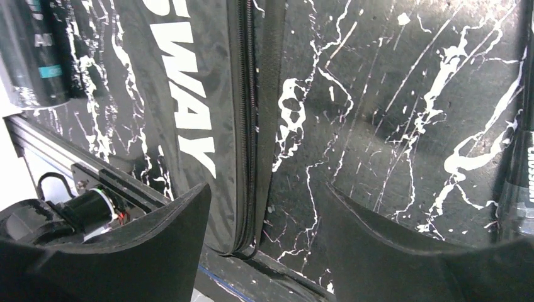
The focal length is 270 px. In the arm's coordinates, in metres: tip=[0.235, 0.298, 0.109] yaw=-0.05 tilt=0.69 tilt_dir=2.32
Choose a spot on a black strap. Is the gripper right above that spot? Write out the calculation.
Black strap: pixel (266, 81)
Where the gripper would land: (324, 139)
Offset right in the image ≈ -0.054 m
Offset up in the image ≈ 0.042 m
Image right, in the arm's axes = (cos(yaw), sin(yaw)) = (cos(-0.05), sin(-0.05)) = (0.999, -0.050)
Image up, in the arm's axes = (-sin(yaw), cos(yaw)) = (0.050, 0.999)
Move = offset right × image right + offset up × image up = -0.054 × (0.999, -0.050) + 0.042 × (0.050, 0.999) = (-0.052, 0.045) m
Target = tip + move = (0.235, 0.298) + (-0.052, 0.045) = (0.183, 0.343) m
Length of the move = √((-0.052)² + 0.045²) = 0.069 m
Lined up (within 0.02 m)? 0.069 ≥ 0.02, so no
